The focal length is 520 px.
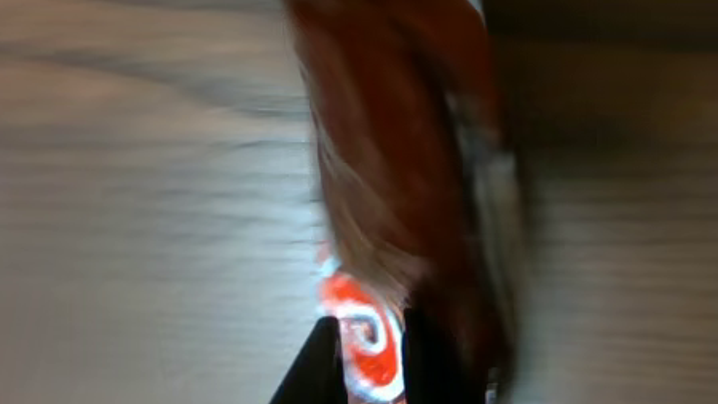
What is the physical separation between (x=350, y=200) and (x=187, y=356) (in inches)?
2.87

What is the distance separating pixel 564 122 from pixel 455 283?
0.121 feet

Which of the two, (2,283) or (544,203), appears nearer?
(544,203)

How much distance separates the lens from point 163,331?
136mm

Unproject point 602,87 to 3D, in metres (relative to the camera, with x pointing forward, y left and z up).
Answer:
(0.093, -0.044, 0.021)

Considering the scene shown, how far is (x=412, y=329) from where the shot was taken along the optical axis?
8.5cm

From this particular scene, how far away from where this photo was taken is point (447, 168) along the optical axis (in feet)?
0.31

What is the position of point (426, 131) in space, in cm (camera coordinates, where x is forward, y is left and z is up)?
(9.1, -1.2, 1.2)

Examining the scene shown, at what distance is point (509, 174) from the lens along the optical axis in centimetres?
9.8

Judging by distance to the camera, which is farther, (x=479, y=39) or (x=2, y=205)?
(x=2, y=205)

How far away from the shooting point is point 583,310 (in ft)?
0.38

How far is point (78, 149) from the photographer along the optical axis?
0.11 meters

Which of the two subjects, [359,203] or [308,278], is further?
[308,278]

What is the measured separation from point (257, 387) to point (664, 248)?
10.3 centimetres

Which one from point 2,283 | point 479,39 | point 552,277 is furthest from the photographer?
point 2,283

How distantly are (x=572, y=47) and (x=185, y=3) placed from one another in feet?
0.24

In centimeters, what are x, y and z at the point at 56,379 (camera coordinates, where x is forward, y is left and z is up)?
(15.0, 8.7, -5.1)

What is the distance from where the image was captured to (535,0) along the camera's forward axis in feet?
0.29

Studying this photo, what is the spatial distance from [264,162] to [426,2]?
4.7 cm

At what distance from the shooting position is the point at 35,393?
154mm

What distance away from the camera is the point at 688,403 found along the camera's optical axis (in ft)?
0.40

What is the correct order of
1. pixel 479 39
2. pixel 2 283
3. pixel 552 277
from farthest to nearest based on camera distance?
pixel 2 283 → pixel 552 277 → pixel 479 39

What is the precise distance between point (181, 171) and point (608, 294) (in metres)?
0.10
